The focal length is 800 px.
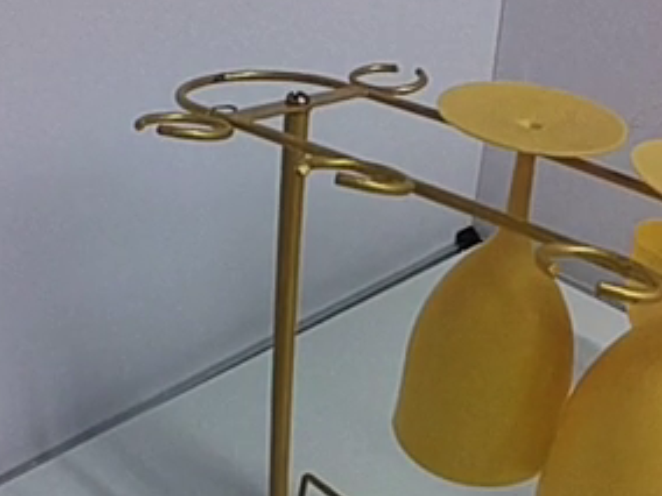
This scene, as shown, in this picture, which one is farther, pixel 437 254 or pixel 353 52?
pixel 437 254

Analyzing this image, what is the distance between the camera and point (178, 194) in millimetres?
632

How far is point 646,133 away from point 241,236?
1.431ft

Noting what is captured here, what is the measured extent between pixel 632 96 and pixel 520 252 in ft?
1.787

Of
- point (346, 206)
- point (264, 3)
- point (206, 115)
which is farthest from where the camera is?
point (346, 206)

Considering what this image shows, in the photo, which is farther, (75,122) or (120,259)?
(120,259)

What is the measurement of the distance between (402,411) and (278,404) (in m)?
0.061

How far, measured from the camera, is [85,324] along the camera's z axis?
1.993ft

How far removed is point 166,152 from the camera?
610 mm

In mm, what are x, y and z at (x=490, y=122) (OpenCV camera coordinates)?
(61, -49, 301)

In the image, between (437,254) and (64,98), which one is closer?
(64,98)

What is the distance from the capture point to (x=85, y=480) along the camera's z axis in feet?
1.869

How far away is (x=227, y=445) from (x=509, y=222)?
1.462 ft

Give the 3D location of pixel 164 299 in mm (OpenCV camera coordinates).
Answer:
(-141, 42, 662)

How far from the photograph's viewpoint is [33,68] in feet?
1.646

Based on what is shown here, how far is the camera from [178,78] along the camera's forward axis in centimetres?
59.3

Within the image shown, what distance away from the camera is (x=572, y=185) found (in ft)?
2.879

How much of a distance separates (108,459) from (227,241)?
0.708 ft

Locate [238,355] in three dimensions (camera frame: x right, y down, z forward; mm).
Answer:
(-88, 102, 752)

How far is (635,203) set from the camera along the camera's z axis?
829 millimetres

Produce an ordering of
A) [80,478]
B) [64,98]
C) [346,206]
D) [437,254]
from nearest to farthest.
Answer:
[64,98] → [80,478] → [346,206] → [437,254]

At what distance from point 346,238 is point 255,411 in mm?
229

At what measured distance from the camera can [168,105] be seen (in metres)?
0.595
